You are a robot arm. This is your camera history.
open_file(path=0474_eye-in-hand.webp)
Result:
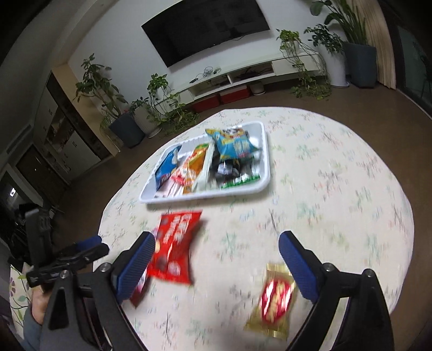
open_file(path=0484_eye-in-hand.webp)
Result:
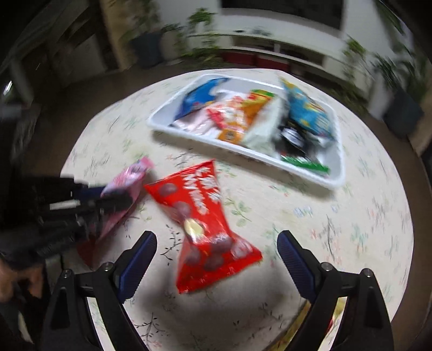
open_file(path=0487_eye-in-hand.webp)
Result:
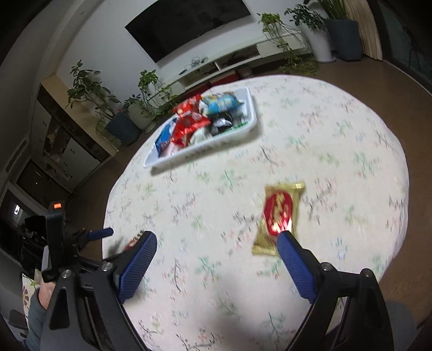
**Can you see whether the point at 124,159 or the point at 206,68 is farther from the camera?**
point at 124,159

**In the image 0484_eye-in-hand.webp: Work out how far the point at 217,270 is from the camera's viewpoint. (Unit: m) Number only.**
0.123

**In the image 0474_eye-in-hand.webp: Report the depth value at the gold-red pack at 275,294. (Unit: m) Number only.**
0.139

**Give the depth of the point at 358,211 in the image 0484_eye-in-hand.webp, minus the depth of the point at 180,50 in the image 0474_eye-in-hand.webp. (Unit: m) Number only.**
-1.308

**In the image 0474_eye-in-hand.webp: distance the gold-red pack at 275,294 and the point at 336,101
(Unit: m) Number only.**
1.642

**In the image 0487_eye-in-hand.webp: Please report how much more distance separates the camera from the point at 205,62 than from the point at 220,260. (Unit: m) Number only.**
1.335

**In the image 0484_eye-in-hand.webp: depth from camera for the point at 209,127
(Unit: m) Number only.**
0.230

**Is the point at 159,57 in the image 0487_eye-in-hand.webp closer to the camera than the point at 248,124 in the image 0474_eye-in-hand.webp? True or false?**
False.

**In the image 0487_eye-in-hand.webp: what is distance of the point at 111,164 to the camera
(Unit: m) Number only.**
2.466

